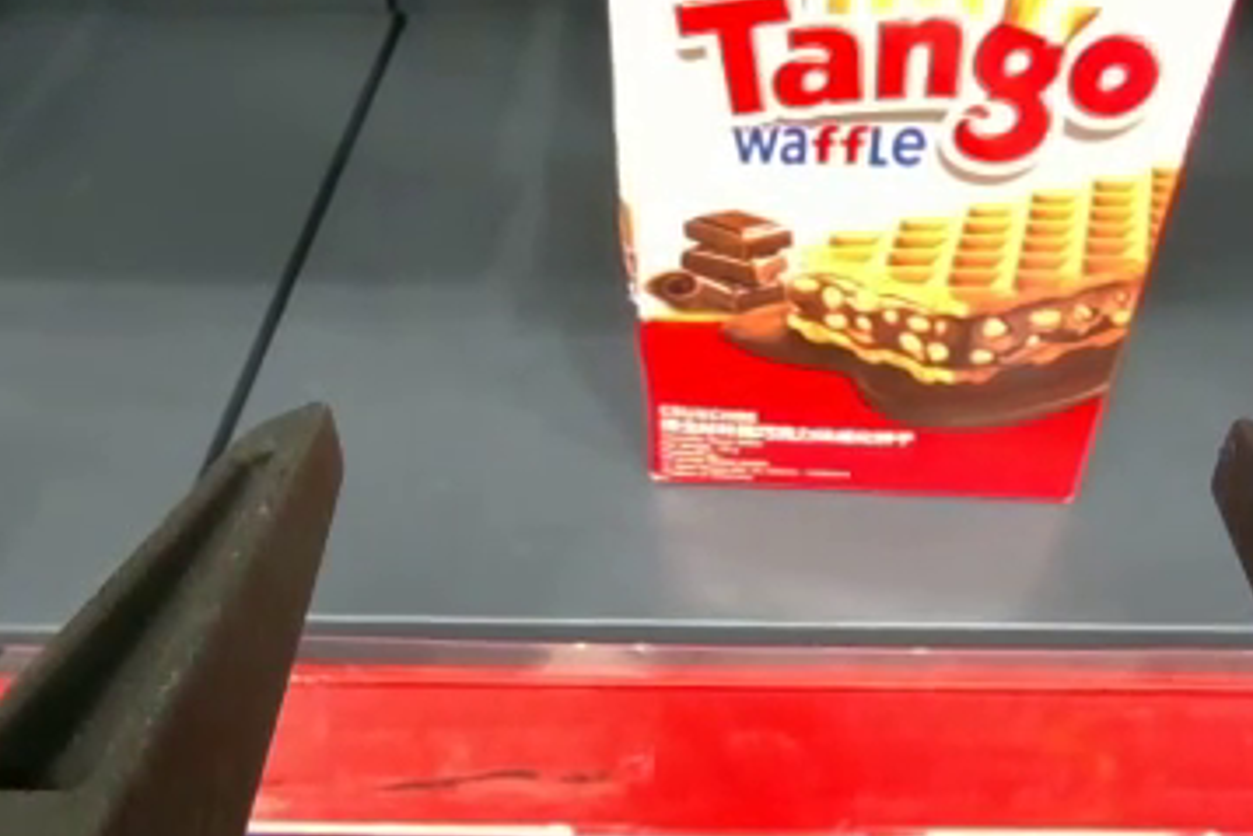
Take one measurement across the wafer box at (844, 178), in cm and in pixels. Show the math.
Real size: about 9.7 cm
Edges: (621, 178), (1181, 178)
Size in pixels = 1181 - 621 = 560 px
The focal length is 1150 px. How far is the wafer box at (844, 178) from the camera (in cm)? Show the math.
Depth = focal length * real size / size in pixels = 1150 * 9.7 / 560 = 19.9 cm
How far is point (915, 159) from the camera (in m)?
0.197
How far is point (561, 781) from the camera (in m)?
0.237
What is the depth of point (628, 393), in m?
0.284
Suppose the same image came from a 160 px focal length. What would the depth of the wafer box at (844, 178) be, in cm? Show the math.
Depth = focal length * real size / size in pixels = 160 * 9.7 / 560 = 2.8 cm
